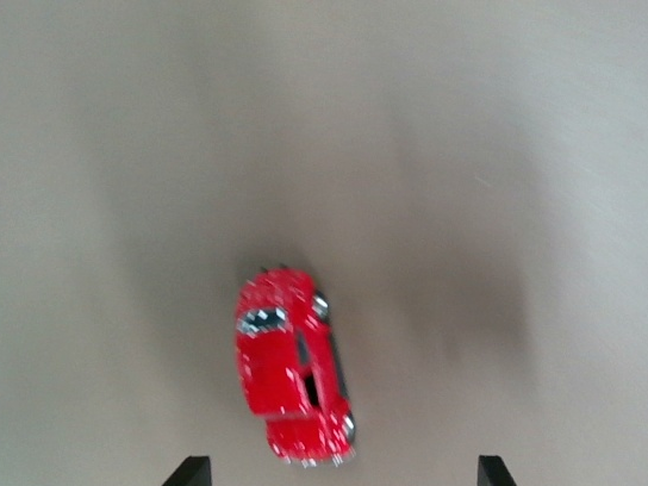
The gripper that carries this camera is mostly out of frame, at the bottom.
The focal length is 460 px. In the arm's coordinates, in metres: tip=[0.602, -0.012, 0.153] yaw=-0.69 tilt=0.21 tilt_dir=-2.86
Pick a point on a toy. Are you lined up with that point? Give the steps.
Toy: pixel (290, 368)
Spot straight below the gripper: (371, 373)
Error right in the image ≈ -0.033 m
Error up in the image ≈ 0.017 m
Image right, in the arm's axes = (cos(yaw), sin(yaw)) = (cos(-0.69), sin(-0.69)) = (0.771, -0.637)
Image up, in the arm's axes = (-sin(yaw), cos(yaw)) = (0.637, 0.771)
Move = error right * image right + error up * image up = -0.033 * (0.771, -0.637) + 0.017 * (0.637, 0.771) = (-0.015, 0.034) m
Target = tip + move = (0.602, -0.012) + (-0.015, 0.034) = (0.587, 0.022) m
Length of the move = sqrt((-0.015)^2 + 0.034^2) = 0.037 m
Lined up (within 0.02 m)? 0.037 >= 0.02, so no
